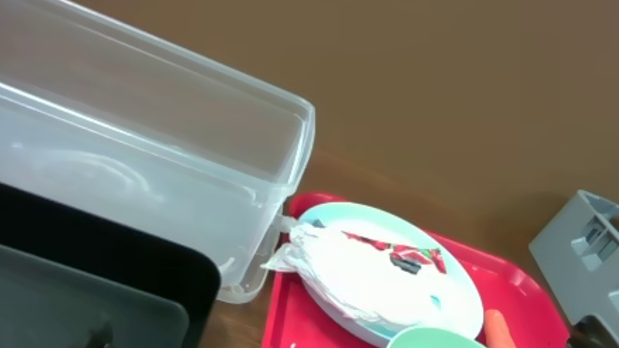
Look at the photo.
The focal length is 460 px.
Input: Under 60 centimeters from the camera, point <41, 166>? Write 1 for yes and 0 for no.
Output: 1
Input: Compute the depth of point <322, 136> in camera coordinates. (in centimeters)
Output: Roughly 61.4 centimeters.
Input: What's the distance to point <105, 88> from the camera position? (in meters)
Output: Roughly 0.442 meters.
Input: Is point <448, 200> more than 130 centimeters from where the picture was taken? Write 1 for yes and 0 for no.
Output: 0
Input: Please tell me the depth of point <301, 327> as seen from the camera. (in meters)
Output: Roughly 0.332 meters.
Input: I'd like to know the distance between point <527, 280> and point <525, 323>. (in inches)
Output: Roughly 2.5 inches.
